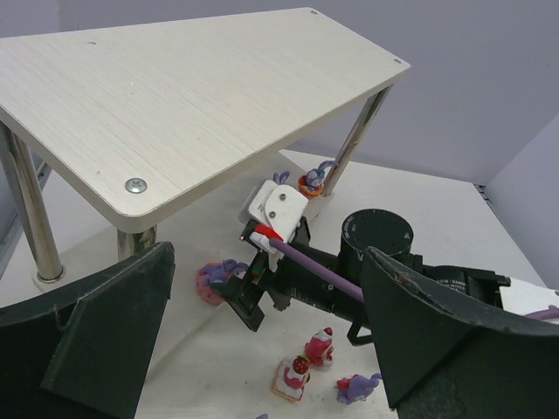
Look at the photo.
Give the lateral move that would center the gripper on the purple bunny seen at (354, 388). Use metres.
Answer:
0.110 right
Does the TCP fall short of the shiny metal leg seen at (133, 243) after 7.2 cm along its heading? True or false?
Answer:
false
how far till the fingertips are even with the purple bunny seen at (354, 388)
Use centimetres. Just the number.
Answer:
3.1
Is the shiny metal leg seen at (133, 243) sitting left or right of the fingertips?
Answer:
left
